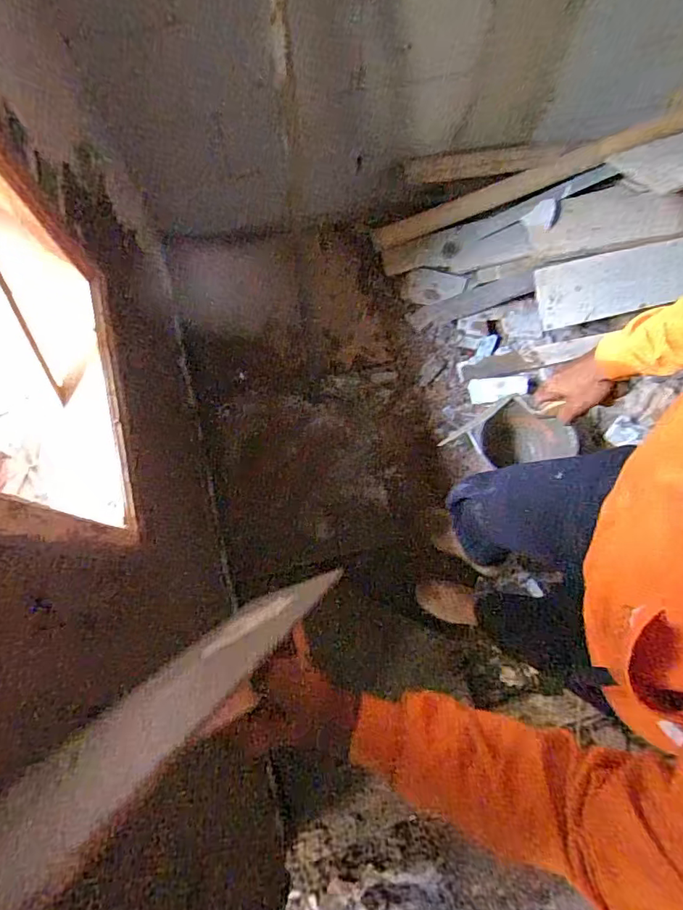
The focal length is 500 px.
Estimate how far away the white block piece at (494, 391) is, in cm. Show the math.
Edge pixels: (468, 393), (528, 386)
Real span ≈ 16.9 cm
Span in the image = √((528 - 468)² + (393 - 386)²) = 60 px
Distance from the camera = focal length × real span / span in the image = 500 × 16.9 / 60 = 140.8 cm
